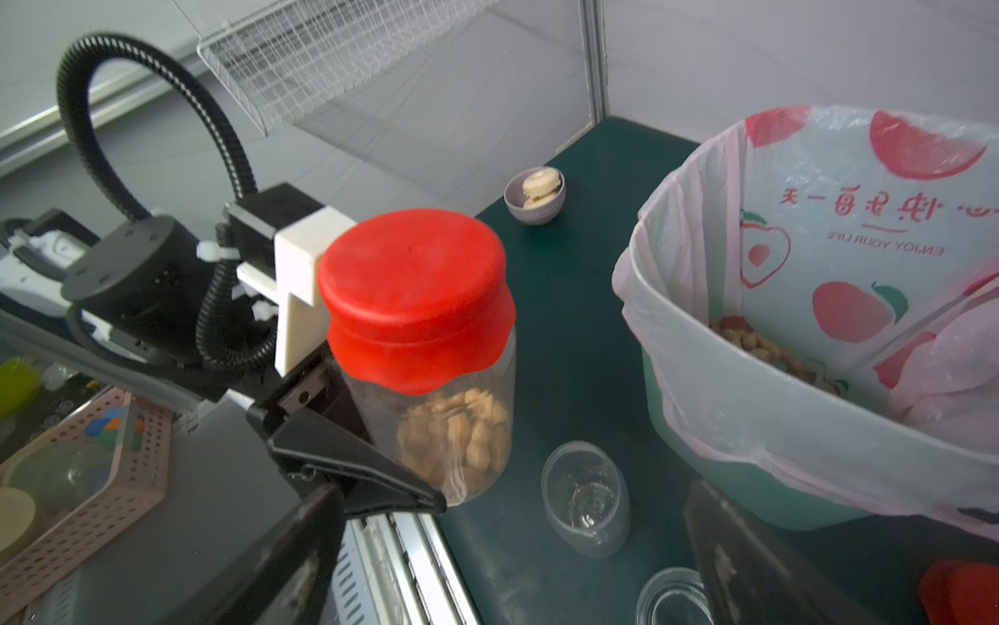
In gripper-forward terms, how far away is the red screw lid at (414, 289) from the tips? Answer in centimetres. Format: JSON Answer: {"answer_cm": 3.5}
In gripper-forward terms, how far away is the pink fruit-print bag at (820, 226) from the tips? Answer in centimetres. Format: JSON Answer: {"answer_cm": 22.3}
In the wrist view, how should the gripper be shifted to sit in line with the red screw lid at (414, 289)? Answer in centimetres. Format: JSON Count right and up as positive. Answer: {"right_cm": -3.1, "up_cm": 4.4}
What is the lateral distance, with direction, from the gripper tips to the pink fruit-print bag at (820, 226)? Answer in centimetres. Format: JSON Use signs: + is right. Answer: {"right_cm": 25.0}
